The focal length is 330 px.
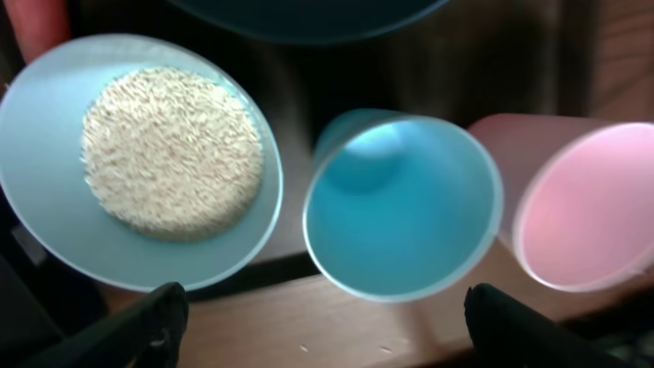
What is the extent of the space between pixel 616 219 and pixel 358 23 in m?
0.154

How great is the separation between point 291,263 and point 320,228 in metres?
0.086

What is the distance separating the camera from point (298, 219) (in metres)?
0.215

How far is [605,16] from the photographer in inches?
7.66

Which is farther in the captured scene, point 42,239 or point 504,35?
point 504,35

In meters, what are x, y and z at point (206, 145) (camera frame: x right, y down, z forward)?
(-0.066, -0.021, 0.179)

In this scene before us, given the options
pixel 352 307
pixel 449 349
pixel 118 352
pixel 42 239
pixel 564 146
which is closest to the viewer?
pixel 118 352

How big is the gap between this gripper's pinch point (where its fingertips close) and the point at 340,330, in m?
0.176

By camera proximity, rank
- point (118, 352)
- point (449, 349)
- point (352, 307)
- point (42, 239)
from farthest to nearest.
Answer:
point (449, 349)
point (352, 307)
point (42, 239)
point (118, 352)

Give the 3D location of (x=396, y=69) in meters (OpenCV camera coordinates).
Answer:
(0.039, -0.066, 0.190)

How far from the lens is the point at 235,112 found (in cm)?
17.7

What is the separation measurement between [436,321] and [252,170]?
0.188 metres

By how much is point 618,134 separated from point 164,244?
0.224m

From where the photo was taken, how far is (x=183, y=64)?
0.508 feet

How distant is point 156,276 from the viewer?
6.82 inches

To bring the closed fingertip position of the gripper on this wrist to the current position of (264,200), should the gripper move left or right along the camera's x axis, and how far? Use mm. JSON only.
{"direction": "left", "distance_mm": 35}

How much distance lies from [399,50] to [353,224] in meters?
0.101

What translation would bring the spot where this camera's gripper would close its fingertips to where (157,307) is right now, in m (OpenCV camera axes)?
(-0.040, -0.004, -0.016)

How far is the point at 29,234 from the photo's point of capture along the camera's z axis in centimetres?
17.1

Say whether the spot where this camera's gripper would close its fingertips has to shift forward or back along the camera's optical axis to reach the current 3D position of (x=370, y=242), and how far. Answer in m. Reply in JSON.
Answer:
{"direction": "forward", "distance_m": 0.071}

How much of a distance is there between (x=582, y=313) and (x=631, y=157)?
8.02 inches

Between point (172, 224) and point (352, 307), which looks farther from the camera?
point (352, 307)

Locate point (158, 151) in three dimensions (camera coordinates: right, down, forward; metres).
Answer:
(-0.090, -0.017, 0.175)

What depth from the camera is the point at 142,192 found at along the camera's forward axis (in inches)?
7.13

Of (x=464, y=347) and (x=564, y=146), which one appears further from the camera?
(x=464, y=347)

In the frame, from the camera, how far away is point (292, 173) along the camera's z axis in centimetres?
20.3

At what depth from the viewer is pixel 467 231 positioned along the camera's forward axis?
0.141 m
